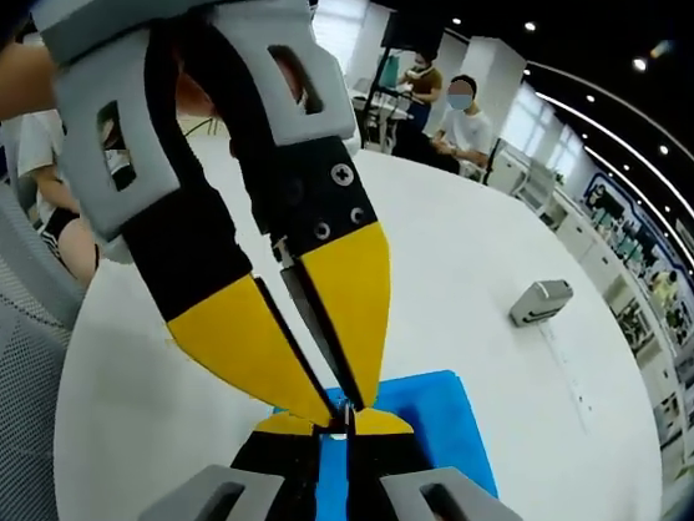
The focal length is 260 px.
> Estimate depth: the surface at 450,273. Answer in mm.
Its depth is about 339 mm.
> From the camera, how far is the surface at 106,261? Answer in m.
0.193 m.
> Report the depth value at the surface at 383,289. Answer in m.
0.061 m or so.
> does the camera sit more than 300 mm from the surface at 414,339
No
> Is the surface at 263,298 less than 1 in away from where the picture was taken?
No
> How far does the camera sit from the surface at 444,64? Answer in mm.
I'd estimate 3108 mm.
